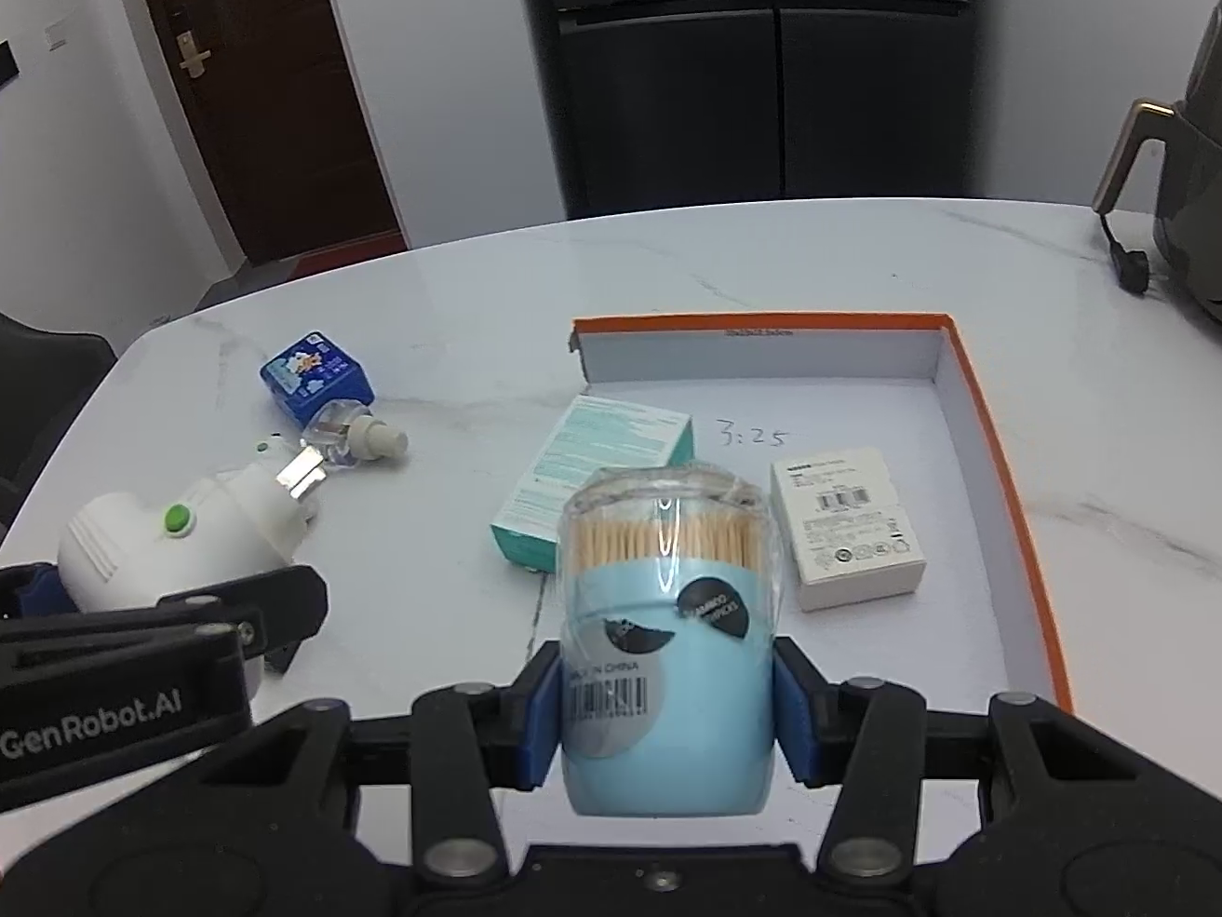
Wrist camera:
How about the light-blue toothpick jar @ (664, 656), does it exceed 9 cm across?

No

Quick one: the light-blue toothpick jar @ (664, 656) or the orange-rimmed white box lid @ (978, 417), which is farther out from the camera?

That would be the orange-rimmed white box lid.

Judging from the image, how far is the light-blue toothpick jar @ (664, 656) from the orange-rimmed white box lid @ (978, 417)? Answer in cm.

Somewhere around 28.1 cm.

